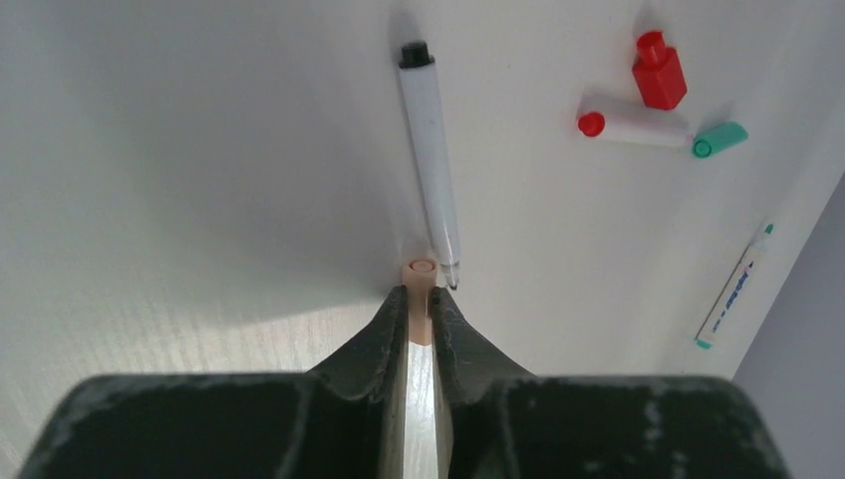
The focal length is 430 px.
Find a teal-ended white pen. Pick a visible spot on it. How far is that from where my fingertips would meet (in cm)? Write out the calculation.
Where the fingertips would meet: pixel (420, 292), depth ≈ 14.9 cm
Teal-ended white pen: pixel (755, 251), depth ≈ 33.6 cm
Ahead = object depth − fingertip depth = 33.6 − 14.9 = 18.7 cm
Right of the fingertips ≈ 26.4 cm
Down from the fingertips ≈ -0.9 cm
Straight-line distance = √(ahead² + right² + down²) = √(18.7² + 26.4² + (-0.9)²) = 32.4 cm
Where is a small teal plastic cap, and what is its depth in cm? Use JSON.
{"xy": [728, 134], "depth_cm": 21.9}
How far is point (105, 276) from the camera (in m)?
0.096
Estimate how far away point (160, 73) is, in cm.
8.6
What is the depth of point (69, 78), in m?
0.079
